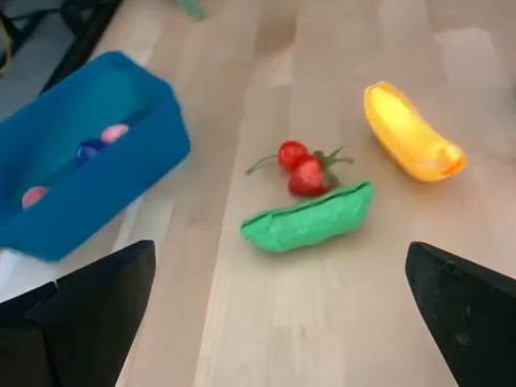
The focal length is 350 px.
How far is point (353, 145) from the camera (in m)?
0.288
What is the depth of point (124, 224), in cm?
30.0
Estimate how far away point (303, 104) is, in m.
0.329
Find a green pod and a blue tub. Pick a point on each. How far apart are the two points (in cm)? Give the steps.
Green pod: pixel (285, 229), depth: about 23.2 cm
Blue tub: pixel (111, 92), depth: about 36.3 cm
Difference in the image plane: about 21.4 cm
Depth difference = 36.3 - 23.2 = 13.1 cm
Distance = sqrt(difference in the image plane^2 + depth difference^2) = sqrt(21.4^2 + 13.1^2) = 25.1 cm
